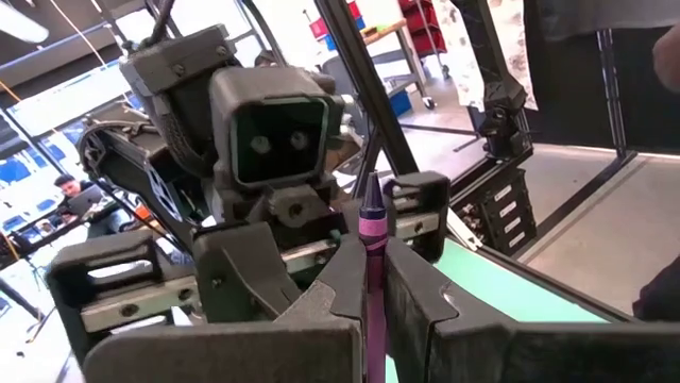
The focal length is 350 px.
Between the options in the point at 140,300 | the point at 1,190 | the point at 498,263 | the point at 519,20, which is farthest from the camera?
the point at 1,190

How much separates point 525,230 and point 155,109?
0.769m

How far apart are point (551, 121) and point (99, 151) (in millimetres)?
2235

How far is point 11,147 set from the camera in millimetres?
2973

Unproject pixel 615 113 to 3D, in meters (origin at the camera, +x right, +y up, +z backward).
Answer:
(1.382, 0.412, -1.725)

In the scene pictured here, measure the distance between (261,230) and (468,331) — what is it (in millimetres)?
114

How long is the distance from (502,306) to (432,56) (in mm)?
3672

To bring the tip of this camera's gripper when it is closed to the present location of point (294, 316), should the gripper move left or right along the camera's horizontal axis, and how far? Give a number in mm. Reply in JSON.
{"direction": "left", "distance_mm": 19}

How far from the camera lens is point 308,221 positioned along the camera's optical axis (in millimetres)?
173

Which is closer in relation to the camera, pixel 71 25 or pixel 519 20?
pixel 519 20

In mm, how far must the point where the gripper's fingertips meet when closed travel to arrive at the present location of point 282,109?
81

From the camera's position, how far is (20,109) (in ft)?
9.819

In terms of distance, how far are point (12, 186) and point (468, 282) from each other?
3.937 m

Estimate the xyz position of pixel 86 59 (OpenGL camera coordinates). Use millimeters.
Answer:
(-2339, 1236, -3105)

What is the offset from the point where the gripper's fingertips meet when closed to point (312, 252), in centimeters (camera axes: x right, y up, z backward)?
(-2.5, -0.9, -6.0)

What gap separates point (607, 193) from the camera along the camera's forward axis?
1778mm

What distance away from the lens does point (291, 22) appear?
315.4 centimetres

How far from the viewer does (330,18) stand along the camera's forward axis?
51.7 centimetres

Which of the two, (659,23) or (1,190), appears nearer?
(659,23)

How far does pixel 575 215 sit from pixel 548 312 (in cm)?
162.4

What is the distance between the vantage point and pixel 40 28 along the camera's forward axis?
2.950m

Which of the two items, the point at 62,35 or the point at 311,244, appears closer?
the point at 311,244

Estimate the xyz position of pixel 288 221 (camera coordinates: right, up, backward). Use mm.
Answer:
(-26, -13, -167)

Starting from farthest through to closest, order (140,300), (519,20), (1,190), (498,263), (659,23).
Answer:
(1,190)
(519,20)
(659,23)
(498,263)
(140,300)

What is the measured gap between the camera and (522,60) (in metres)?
1.868

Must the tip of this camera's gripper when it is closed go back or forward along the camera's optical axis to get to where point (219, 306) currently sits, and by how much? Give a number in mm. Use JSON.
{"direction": "forward", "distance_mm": 34}

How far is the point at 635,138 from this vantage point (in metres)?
1.769
